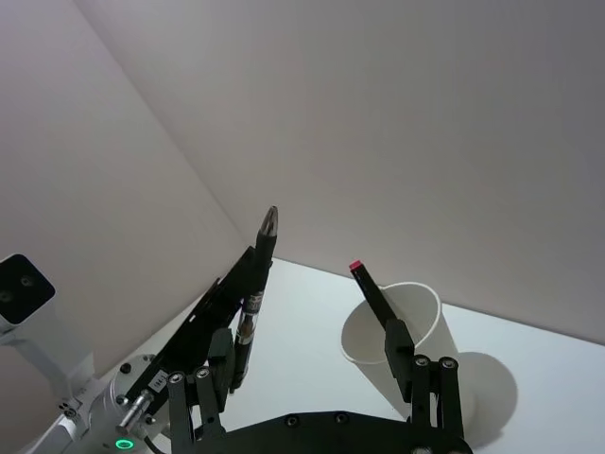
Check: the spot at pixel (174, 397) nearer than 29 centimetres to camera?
Yes

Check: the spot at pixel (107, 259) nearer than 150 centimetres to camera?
Yes

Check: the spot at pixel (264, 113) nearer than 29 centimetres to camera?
No

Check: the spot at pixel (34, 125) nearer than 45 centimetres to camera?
No

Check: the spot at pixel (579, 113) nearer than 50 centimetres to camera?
Yes

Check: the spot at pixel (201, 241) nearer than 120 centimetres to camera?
Yes

